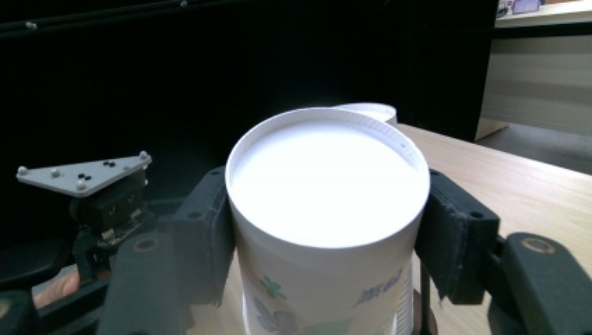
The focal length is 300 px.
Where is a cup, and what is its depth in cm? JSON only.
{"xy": [327, 170], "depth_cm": 8.6}
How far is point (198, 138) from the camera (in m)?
1.172
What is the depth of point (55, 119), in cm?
98.8
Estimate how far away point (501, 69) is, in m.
1.461
